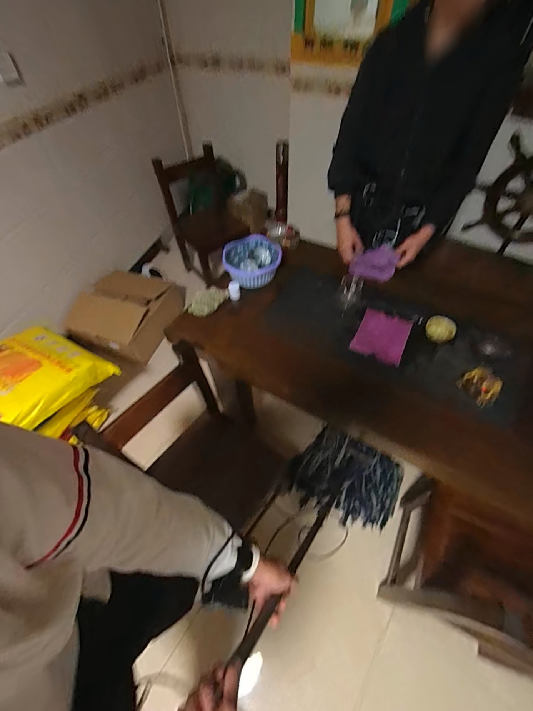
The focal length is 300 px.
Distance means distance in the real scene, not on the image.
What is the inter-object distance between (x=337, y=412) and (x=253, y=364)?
1.049ft

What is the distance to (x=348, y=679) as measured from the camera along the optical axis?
1011 mm

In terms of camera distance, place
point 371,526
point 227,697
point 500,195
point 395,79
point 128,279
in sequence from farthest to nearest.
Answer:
1. point 128,279
2. point 500,195
3. point 371,526
4. point 395,79
5. point 227,697

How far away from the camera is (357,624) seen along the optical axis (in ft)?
3.60

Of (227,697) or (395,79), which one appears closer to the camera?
(227,697)

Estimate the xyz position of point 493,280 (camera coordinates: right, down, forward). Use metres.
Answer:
(1.037, -0.342, 1.360)

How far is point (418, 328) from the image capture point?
99.9 centimetres

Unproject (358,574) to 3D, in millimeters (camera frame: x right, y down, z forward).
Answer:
(370, 875, 1191)

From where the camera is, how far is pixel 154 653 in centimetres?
64.9

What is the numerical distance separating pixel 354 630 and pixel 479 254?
1.84 metres

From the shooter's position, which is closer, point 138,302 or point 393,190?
point 393,190

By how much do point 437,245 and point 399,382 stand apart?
3.754 feet

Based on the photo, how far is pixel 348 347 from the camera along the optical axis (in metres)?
0.97

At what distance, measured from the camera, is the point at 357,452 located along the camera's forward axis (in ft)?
4.39

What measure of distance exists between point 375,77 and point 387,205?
36.6 cm

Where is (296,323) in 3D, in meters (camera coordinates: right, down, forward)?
(0.102, -0.107, 1.006)

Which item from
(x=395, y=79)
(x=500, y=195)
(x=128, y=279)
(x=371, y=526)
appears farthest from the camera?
(x=128, y=279)

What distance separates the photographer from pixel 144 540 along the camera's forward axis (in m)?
0.37

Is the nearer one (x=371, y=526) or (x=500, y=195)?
(x=371, y=526)

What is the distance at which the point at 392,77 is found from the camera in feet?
3.00

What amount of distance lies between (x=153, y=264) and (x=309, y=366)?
167.3 centimetres

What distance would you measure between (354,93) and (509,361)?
98.0 cm

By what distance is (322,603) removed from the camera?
3.903 ft
